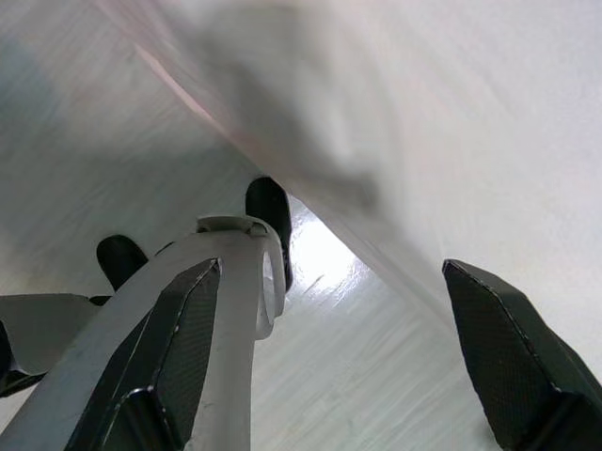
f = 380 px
distance from camera to the spot at 19,338?
The estimated depth of the spot at 19,338 from the camera is 0.324 metres.
how far is the spot at 471,284 from the spot at 128,413 in real life
The spot at 128,413 and the spot at 471,284 are 0.082 metres apart.
delta depth the spot at 472,271 vs the spot at 128,413?
Along the depth axis, the spot at 472,271 lies beyond the spot at 128,413 by 0.033 metres.
In terms of depth, which comes first from the camera: the spot at 339,306 or the spot at 193,331?
Between the spot at 339,306 and the spot at 193,331, the one closer to the camera is the spot at 193,331.
Where along the depth axis is the spot at 471,284, counting from the camera?
The spot at 471,284 sits 0.096 metres from the camera.
